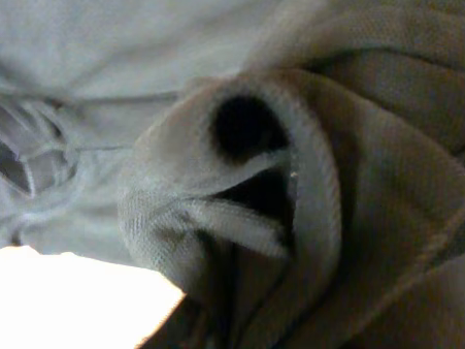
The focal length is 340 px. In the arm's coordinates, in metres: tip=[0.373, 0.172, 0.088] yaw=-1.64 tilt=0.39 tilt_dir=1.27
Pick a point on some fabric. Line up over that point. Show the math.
Fabric: at (195, 76)
Going straight down, the gripper lands at: (313, 171)
Offset right in the picture: about -0.069 m
Offset up in the picture: about 0.046 m
Picture right, in the arm's axes = (cos(yaw), sin(yaw)) = (cos(-1.64), sin(-1.64)) = (-0.069, -0.998)
Picture up, in the arm's axes = (-sin(yaw), cos(yaw)) = (0.998, -0.069)
Move = offset right * picture right + offset up * picture up = -0.069 * (-0.069, -0.998) + 0.046 * (0.998, -0.069) = (0.051, 0.066) m
New position = tip + move = (0.373, 0.172) + (0.051, 0.066) = (0.424, 0.238) m
Distance to move = sqrt(0.051^2 + 0.066^2) = 0.083 m
Lined up to begin with (within 0.02 m)? 0.083 >= 0.02, so no
